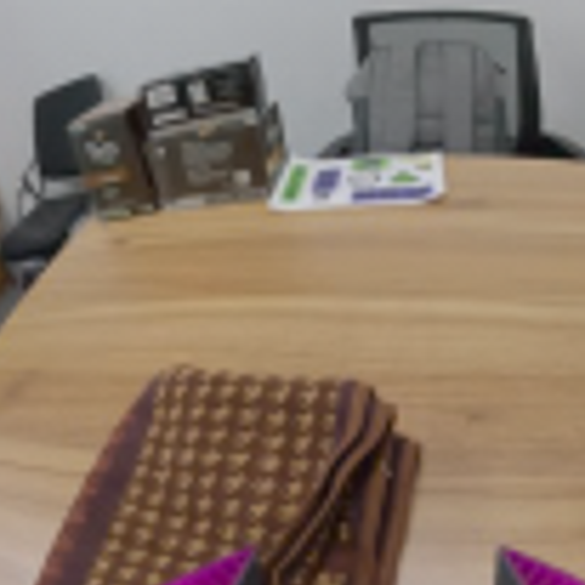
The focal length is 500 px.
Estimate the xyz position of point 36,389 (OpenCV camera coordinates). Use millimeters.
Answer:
(-232, 75, 395)

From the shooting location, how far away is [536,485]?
0.237 metres

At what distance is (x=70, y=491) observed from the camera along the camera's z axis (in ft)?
0.985

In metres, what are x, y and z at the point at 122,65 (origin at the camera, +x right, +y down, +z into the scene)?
(-0.670, -0.868, 1.652)

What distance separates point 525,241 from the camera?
42.4 cm

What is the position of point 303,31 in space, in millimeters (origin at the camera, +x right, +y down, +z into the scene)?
(1, -874, 1492)

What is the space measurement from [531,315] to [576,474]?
0.142 meters

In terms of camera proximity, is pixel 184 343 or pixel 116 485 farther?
pixel 184 343

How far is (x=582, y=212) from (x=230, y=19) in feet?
4.764

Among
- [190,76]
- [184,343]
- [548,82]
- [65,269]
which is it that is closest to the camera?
[184,343]

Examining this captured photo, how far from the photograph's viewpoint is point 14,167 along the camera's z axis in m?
1.993

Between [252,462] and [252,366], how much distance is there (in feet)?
0.398

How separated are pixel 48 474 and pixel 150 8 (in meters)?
1.688

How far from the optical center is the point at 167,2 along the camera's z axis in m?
1.482

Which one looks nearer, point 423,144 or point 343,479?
point 343,479

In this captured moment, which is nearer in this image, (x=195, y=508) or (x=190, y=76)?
(x=195, y=508)

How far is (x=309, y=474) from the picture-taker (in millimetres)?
234

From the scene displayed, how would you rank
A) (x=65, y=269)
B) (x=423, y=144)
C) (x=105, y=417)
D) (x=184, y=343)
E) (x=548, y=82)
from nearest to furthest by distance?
1. (x=105, y=417)
2. (x=184, y=343)
3. (x=65, y=269)
4. (x=423, y=144)
5. (x=548, y=82)

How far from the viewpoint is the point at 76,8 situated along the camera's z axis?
4.971ft

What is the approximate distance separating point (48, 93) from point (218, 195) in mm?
1596

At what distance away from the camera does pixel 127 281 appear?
1.632ft

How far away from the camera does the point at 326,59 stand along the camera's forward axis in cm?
153.9

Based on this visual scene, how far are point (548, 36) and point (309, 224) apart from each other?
1369 mm
